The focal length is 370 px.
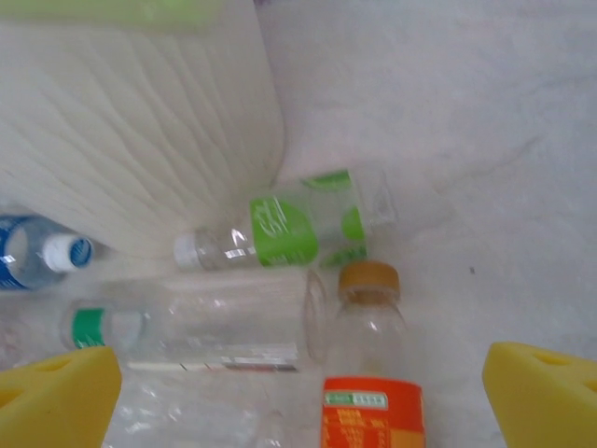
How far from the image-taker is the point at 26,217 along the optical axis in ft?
0.997

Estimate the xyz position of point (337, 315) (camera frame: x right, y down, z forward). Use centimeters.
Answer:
(3.1, 6.4, 26.1)

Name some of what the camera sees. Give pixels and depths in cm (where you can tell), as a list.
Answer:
- orange-labelled bottle [371,401]: 18.9 cm
- green-labelled bottle [289,229]: 24.1 cm
- clear bottle [196,327]

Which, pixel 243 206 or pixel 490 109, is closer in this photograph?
pixel 243 206

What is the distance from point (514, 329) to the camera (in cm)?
23.8

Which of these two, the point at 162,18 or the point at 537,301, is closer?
the point at 162,18

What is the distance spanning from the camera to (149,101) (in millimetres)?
179

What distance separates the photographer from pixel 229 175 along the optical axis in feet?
0.865

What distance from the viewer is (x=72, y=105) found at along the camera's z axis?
0.159 meters

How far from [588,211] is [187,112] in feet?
0.922

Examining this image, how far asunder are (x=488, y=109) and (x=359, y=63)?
0.133m

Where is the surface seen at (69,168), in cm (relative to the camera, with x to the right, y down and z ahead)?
(-11.7, -3.0, 19.0)

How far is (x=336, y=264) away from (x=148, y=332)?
13.6 centimetres

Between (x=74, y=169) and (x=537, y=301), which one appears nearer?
(x=74, y=169)

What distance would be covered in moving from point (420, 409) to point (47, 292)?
32.4cm

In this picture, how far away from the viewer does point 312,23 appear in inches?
16.33

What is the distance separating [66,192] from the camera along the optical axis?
0.208 meters

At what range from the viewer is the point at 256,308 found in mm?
225
